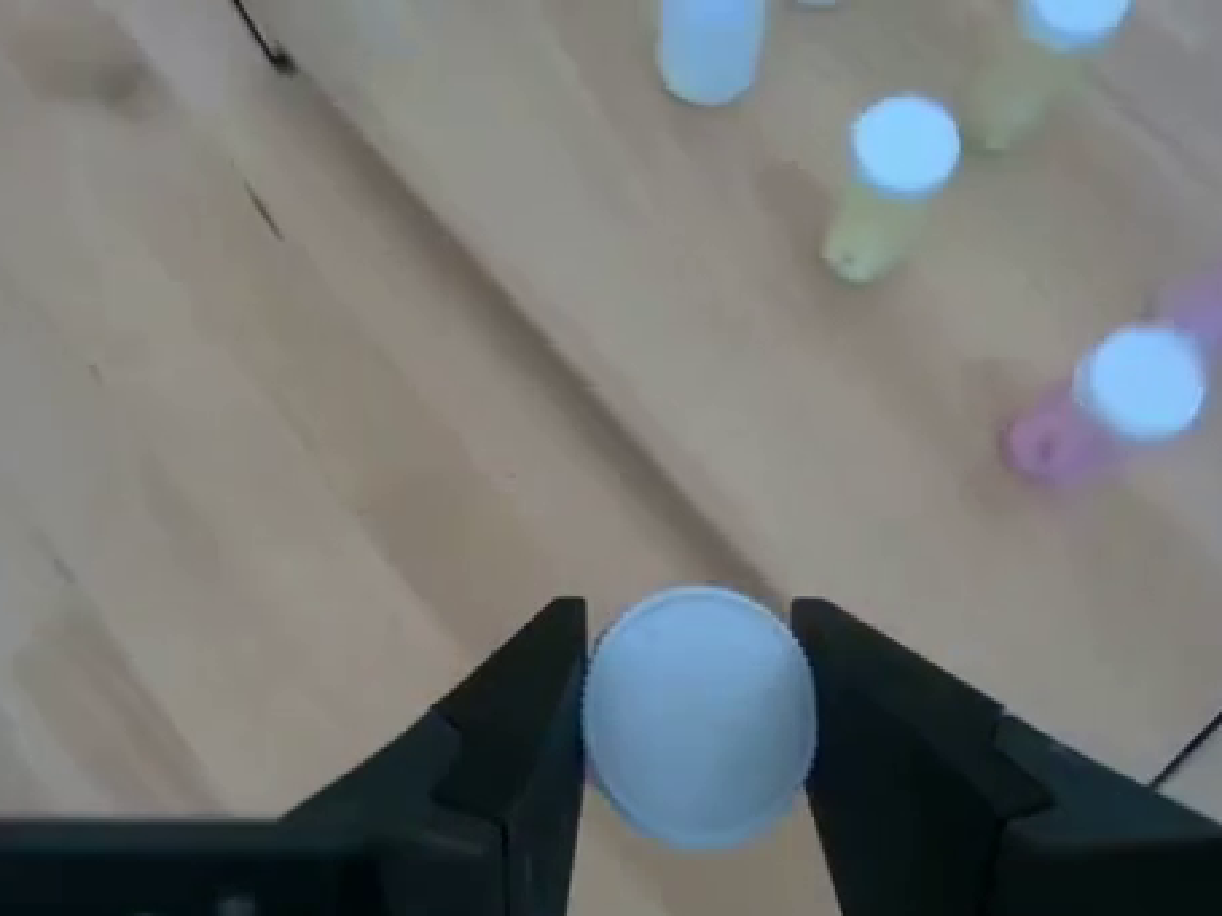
1. How wide is the pink bottle near x=1123, y=406, so I know how far to open the claw? Give it in cm.
Roughly 2.4 cm.
2. What's the distance between the white cap near x=702, y=699 and the pink bottle near x=1123, y=406? Give it in cm.
It comes to 15.7 cm.
3. Would you say the pink bottle near x=1123, y=406 or the white cap near x=702, y=699 is farther from the camera?
The pink bottle is deeper.
4. Find the depth of the yellowish bottle near x=903, y=130. Give it in cm.
Depth: 21.9 cm.
